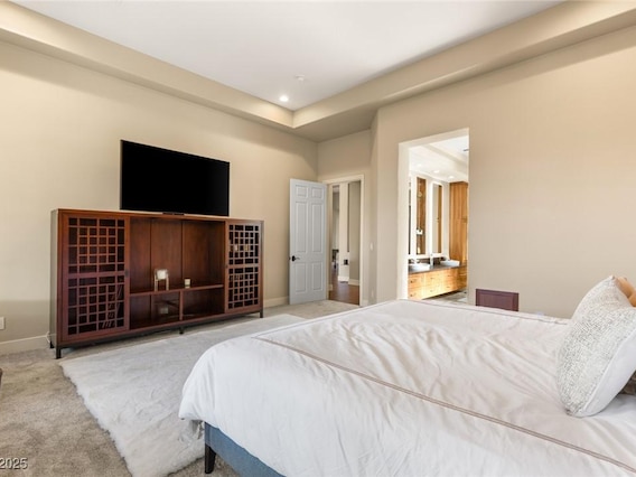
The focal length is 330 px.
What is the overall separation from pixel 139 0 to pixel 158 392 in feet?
11.3

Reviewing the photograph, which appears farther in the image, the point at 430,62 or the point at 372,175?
the point at 372,175

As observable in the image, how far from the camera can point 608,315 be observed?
40.2 inches

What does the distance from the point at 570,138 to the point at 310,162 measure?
4.19 m

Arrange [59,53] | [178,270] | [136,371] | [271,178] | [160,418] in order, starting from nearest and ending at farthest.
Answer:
[160,418], [136,371], [59,53], [178,270], [271,178]

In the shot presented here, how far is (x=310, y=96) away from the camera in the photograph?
5.15m

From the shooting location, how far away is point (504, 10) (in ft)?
10.4

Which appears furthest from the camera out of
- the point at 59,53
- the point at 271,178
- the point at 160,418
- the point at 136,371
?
the point at 271,178

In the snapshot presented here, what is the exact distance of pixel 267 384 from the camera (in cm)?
126

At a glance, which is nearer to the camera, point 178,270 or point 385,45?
point 385,45

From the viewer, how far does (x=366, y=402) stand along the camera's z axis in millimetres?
1037

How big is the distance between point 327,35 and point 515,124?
2.28 metres

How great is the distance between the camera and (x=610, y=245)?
3.05 meters

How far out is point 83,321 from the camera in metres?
3.45

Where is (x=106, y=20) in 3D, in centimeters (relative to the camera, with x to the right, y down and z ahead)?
(-215, -222, 340)

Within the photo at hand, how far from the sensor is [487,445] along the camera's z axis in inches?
32.6

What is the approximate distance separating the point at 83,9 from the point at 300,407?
13.6 ft

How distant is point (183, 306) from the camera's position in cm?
437

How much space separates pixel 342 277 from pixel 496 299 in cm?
568

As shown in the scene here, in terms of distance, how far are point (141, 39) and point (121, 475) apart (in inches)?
162

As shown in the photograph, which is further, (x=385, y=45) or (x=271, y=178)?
(x=271, y=178)

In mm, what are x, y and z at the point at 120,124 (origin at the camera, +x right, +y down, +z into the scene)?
(-2441, -1407, 4128)

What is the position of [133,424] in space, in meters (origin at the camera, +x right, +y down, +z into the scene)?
(-1.12, 1.14, 2.04)
